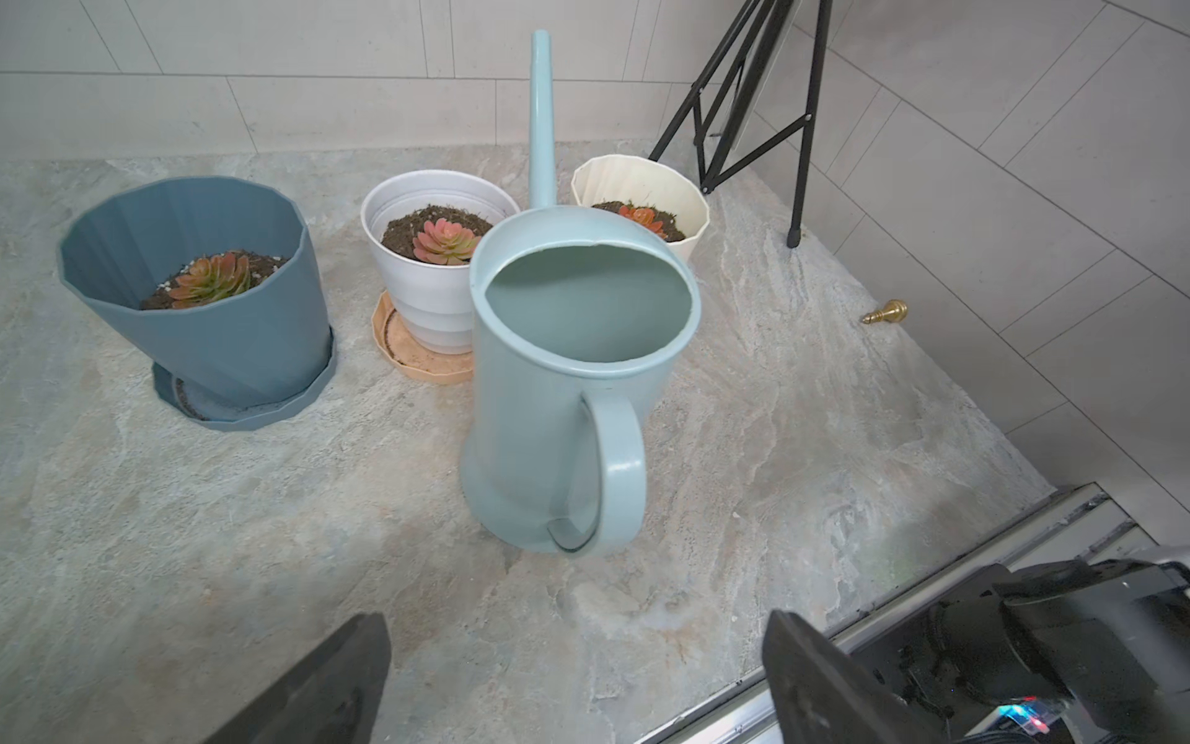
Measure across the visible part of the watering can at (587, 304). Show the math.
True size ≈ 10.1 cm
Edges: (469, 272), (693, 334)
Size in the image = √((693 - 469)² + (334 - 272)²) = 232 px
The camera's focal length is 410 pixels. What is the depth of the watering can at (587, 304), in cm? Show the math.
Depth = focal length × true size / size in the image = 410 × 10.1 / 232 = 17.8 cm
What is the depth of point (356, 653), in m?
0.080
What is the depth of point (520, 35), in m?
0.585
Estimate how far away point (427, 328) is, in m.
0.365
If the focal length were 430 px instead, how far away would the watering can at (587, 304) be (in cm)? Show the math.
Depth = focal length × true size / size in the image = 430 × 10.1 / 232 = 18.7 cm
